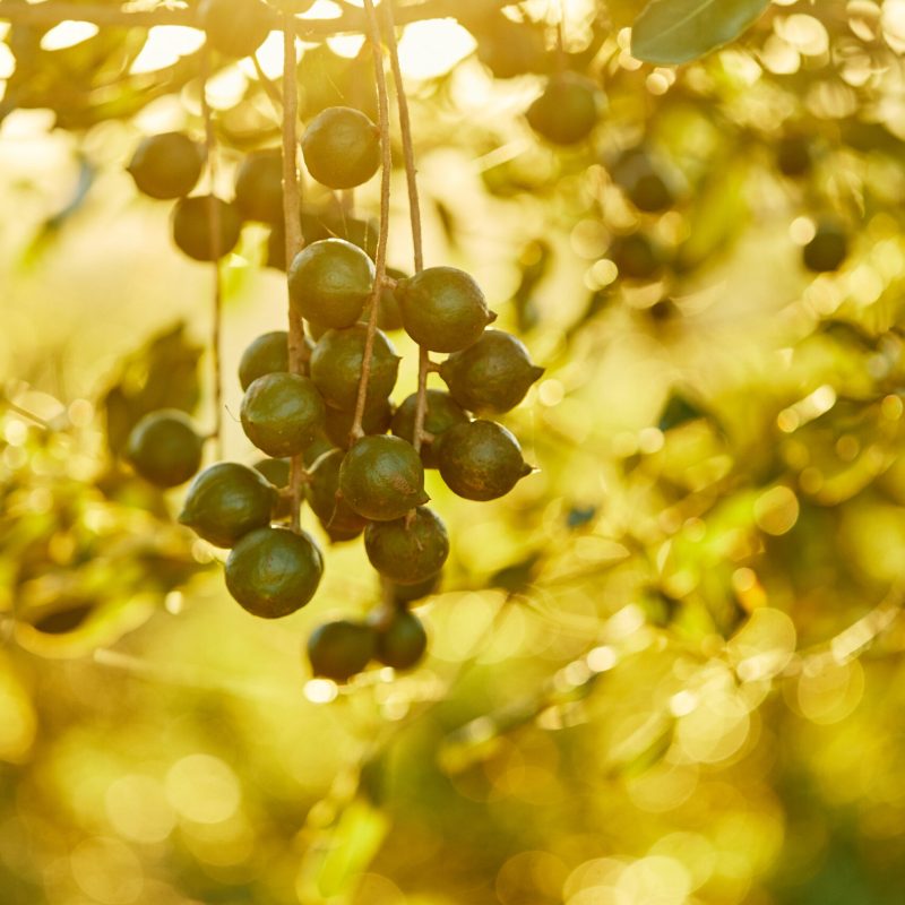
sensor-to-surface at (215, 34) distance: 24in.
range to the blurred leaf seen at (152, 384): 32in.
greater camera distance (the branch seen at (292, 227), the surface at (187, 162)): The surface at (187, 162).
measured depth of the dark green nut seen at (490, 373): 22in.
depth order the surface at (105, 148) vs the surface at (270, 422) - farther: The surface at (105, 148).
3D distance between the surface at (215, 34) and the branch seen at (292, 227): 4in.
